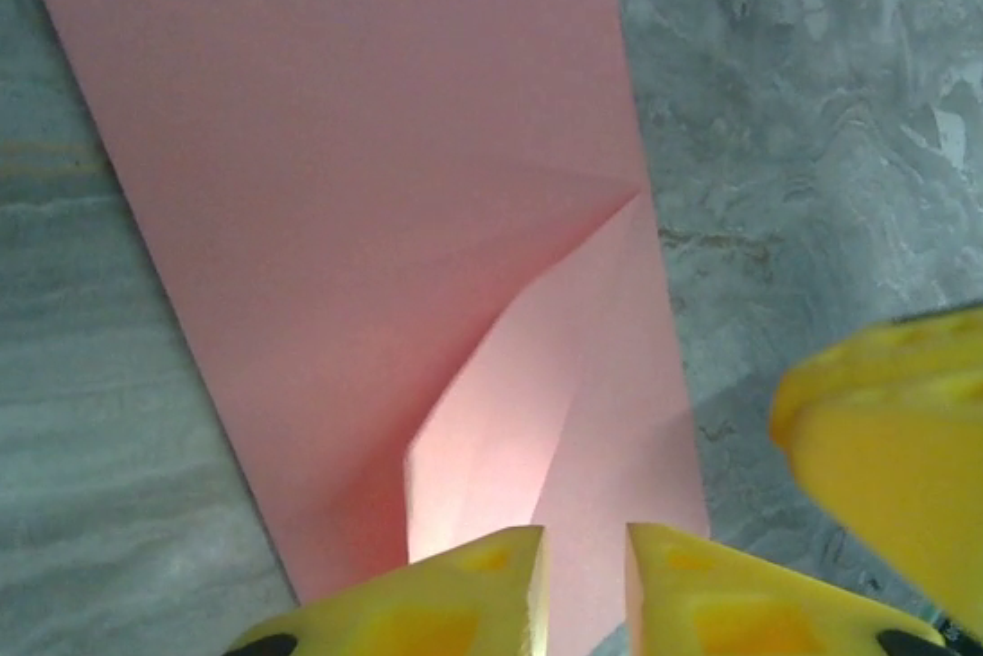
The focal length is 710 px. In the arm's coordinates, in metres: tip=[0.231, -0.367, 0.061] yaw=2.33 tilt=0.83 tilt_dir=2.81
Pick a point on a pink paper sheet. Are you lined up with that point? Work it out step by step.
Pink paper sheet: pixel (351, 70)
Spot straight below the gripper: (409, 477)
Error right in the image ≈ -0.010 m
Error up in the image ≈ 0.069 m
Image right, in the arm's axes = (cos(yaw), sin(yaw)) = (cos(2.33), sin(2.33)) = (-0.688, 0.725)
Image up, in the arm's axes = (-sin(yaw), cos(yaw)) = (-0.725, -0.688)
Move = error right × image right + error up × image up = -0.010 × (-0.688, 0.725) + 0.069 × (-0.725, -0.688) = (-0.043, -0.055) m
New position = tip + move = (0.231, -0.367) + (-0.043, -0.055) = (0.188, -0.422) m
Length of the move = √((-0.043)² + (-0.055)²) = 0.070 m
Lined up (within 0.02 m)? 0.070 ≥ 0.02, so no
